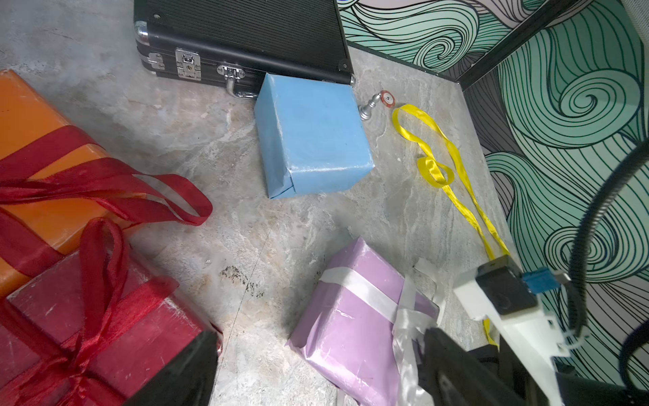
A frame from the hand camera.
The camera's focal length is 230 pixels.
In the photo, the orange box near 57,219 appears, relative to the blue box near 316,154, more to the left.
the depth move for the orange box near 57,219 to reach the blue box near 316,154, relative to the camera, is farther
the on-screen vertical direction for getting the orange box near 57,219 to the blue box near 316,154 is up
